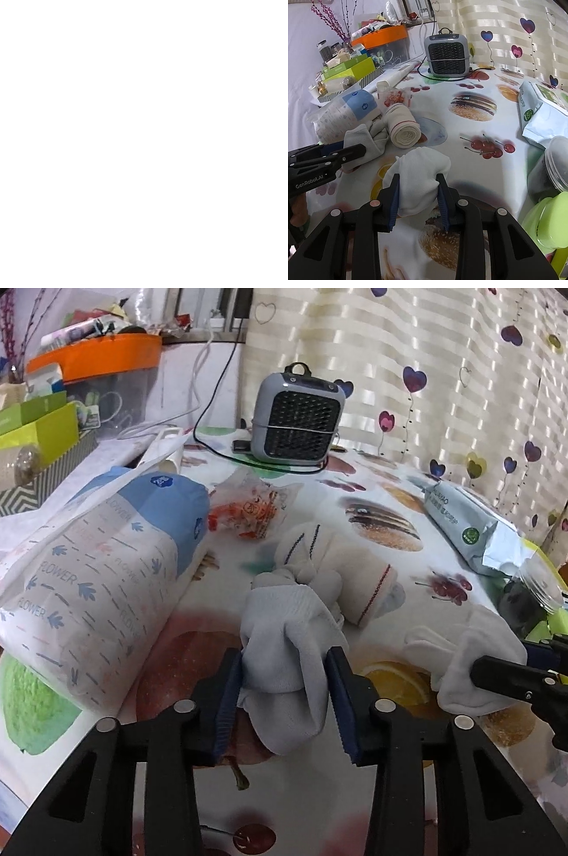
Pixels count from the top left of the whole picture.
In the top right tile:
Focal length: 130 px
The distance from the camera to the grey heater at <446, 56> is 0.30 m.
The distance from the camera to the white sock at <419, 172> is 0.11 m.
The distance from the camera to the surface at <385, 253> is 0.10 m.
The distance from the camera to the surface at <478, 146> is 0.18 m.
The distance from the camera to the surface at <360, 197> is 0.15 m.
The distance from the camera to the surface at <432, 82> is 0.35 m.
